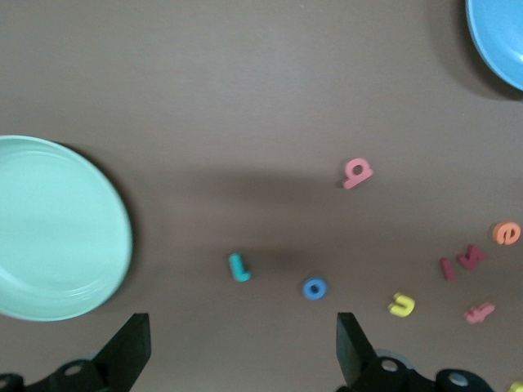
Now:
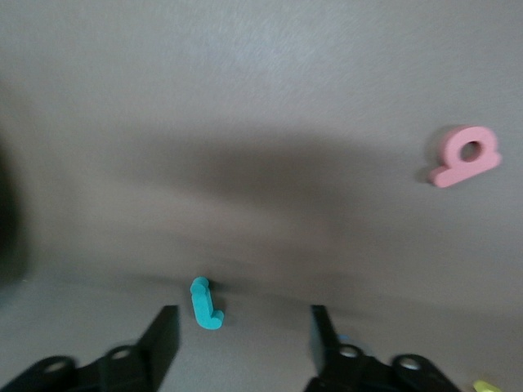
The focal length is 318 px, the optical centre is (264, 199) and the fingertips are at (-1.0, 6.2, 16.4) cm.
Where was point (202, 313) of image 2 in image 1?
[236, 272]
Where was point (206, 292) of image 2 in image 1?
[239, 261]
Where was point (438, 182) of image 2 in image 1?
[345, 186]
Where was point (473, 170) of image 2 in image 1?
[360, 179]
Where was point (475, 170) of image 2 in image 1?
[361, 179]
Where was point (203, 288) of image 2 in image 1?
[237, 257]
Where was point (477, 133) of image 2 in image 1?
[359, 161]
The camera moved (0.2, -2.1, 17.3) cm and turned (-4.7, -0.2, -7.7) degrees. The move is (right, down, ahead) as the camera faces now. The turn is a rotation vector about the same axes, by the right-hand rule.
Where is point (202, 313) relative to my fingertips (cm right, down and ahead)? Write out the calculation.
In image 1: (236, 272)
Lens distortion: small
Corrected for the turn = (236, 272) rotated by (4.7, 0.2, 7.7) degrees = (230, 241)
Shift in y = 241 - 313 = -72 px
Pixels from centre = 241 - 199 = 42 px
Depth = (focal length · move down - pixels from centre · move ahead) / shift = (318 · (-2.1) - 42 · 17.3) / (-72) = (-667.8 - 726.6) / (-72) = -1394.4 / (-72) = 19.4 cm
Right of the camera = (x - centre x) · depth / focal length = (202 - 264) · 19.4 / 318 = -3.8 cm
Down from the camera = (y - centre y) · depth / focal length = (313 - 199) · 19.4 / 318 = 7.0 cm
Offset = (right, down, depth) - fingertips = (-3.8, 7.0, 19.4) - (-1.0, 6.2, 16.4) = (-2.8, 0.8, 3.0) cm
Between the fingers? no
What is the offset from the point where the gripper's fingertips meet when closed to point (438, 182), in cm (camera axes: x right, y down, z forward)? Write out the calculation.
In image 1: (345, 186)
Lens distortion: small
Corrected for the turn = (345, 186) rotated by (4.7, 0.2, 7.7) degrees = (349, 171)
Shift in x = 349 - 438 = -89 px
Pixels from centre = 349 - 264 = 85 px
Depth = (focal length · move right - pixels from centre · move ahead) / shift = (318 · 0.2 - 85 · 17.3) / (-89) = (63.6 - 1470.5) / (-89) = -1406.9 / (-89) = 15.8 cm
Right of the camera ≈ 8.8 cm
Down from the camera ≈ -0.9 cm
Offset = (right, down, depth) - fingertips = (8.8, -0.9, 15.8) - (-1.0, 6.2, 16.4) = (9.8, -7.1, -0.6) cm
Between the fingers? no
